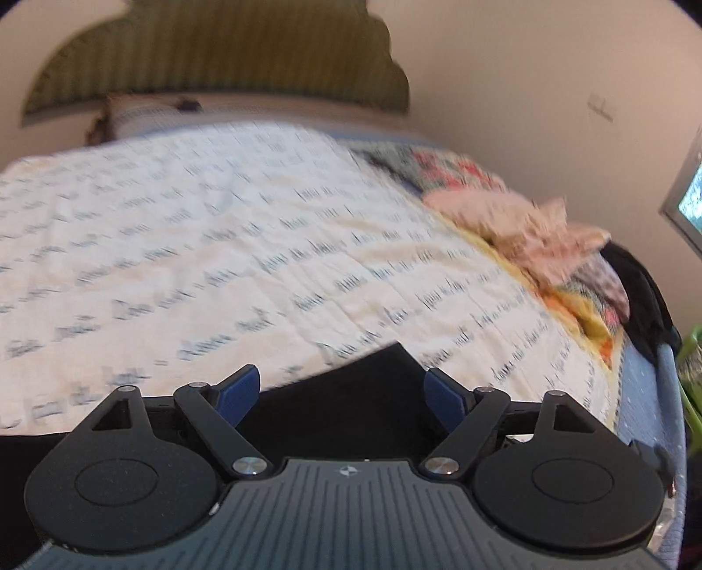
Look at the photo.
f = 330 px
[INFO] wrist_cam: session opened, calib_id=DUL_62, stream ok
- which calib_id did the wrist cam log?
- DUL_62
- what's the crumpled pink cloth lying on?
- the edge of the bed
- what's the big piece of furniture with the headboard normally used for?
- sleeping on
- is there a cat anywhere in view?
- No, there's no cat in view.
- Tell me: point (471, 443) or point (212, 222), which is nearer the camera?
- The nearer one is point (471, 443).
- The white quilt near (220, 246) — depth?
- I'd estimate 356 mm.
